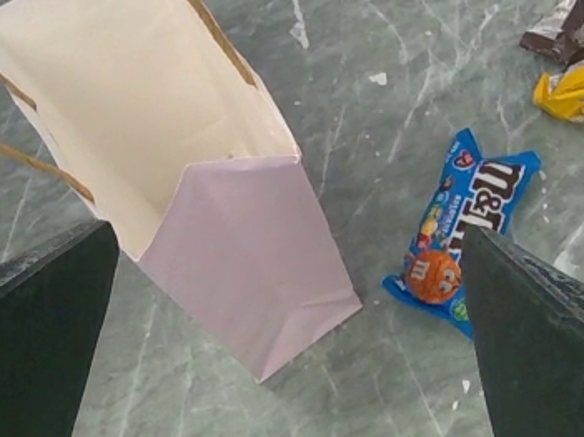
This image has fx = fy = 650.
the point at (20, 407) distance from viewpoint ... 4.3 inches
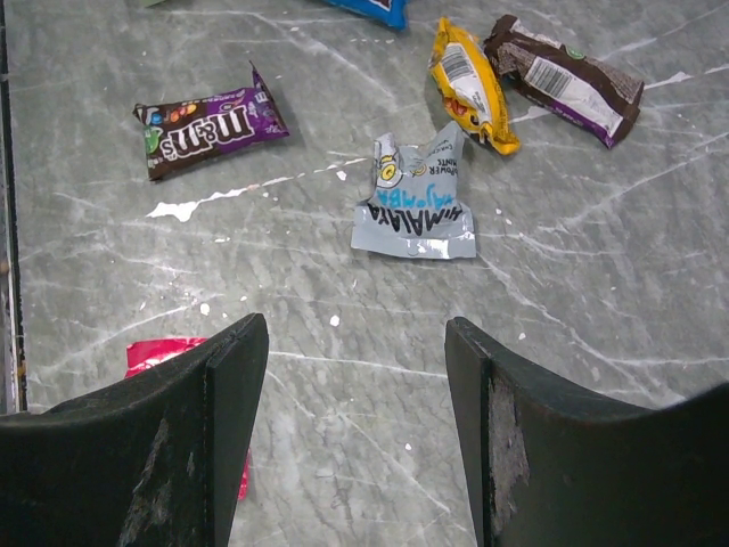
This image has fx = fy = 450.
the point at (215, 290) distance from viewpoint ... 12.8 inches
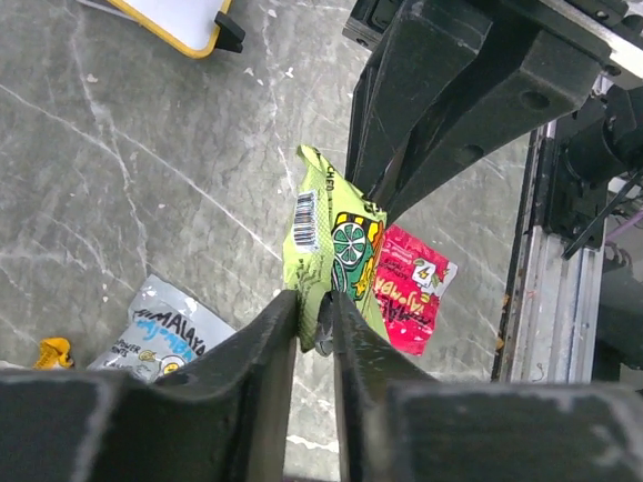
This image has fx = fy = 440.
the point at (159, 56) distance from viewpoint ... 17.0 inches
